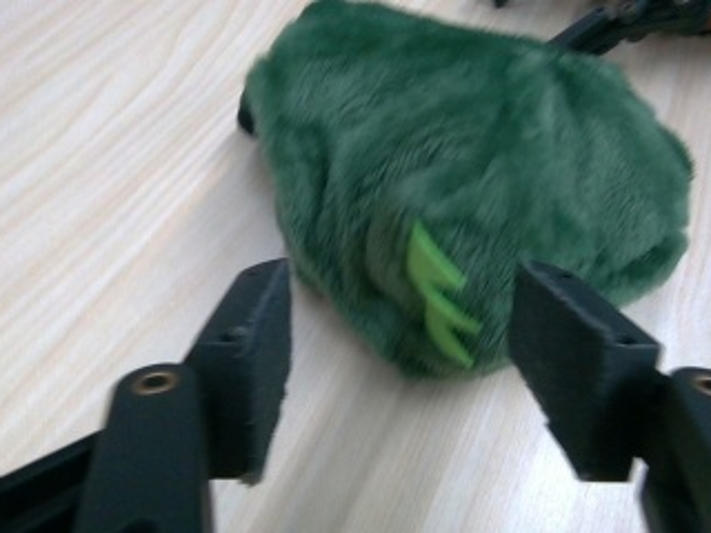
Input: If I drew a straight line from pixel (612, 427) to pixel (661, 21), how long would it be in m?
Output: Somewhere around 0.227 m.
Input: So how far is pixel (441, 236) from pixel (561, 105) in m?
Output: Close to 0.060 m.
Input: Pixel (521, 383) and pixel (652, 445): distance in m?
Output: It's about 0.105 m.
